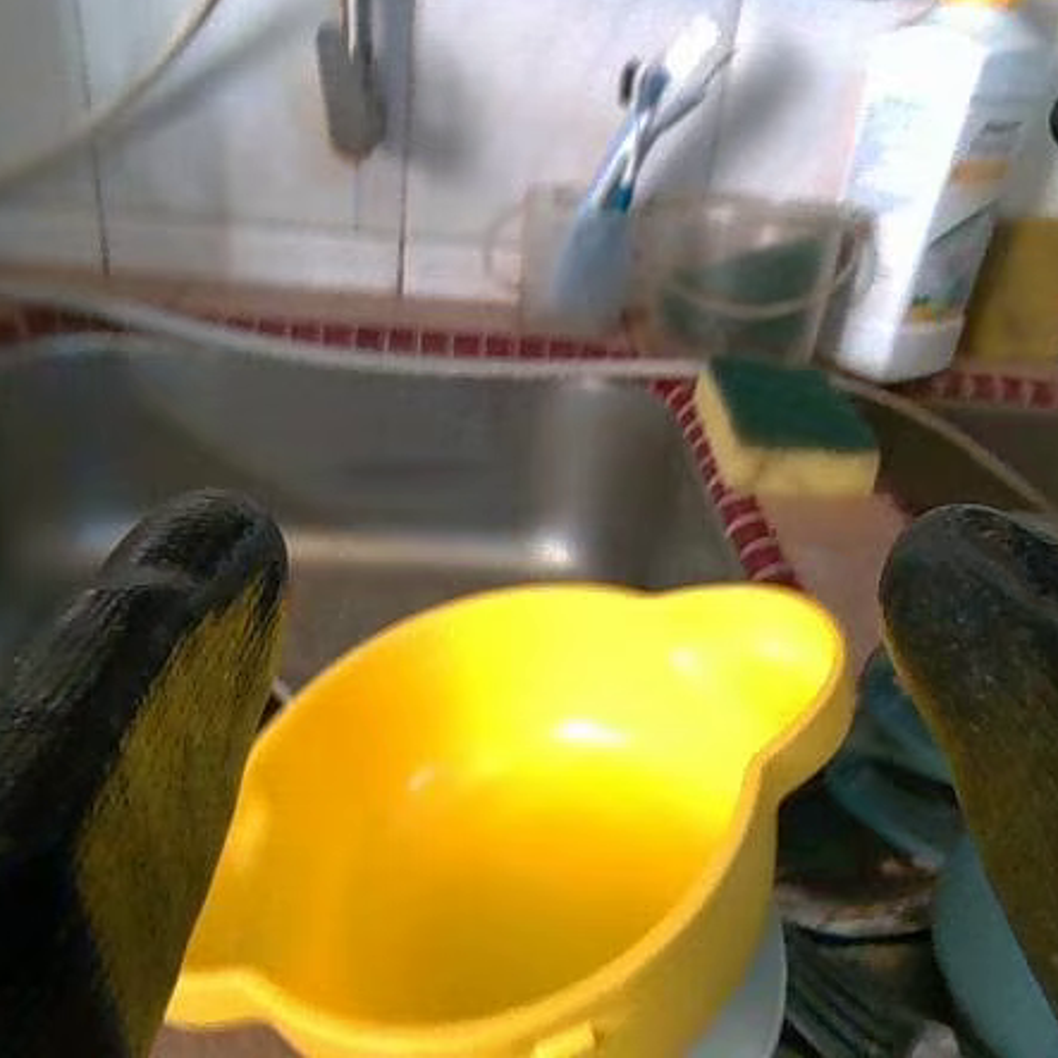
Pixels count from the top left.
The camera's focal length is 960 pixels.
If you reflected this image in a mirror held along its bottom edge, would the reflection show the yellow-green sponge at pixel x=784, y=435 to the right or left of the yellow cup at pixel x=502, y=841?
right

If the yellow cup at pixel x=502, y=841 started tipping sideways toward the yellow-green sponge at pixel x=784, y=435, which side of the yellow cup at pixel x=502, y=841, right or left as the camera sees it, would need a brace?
right

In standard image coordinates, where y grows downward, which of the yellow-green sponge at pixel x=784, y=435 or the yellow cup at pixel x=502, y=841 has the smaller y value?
the yellow-green sponge

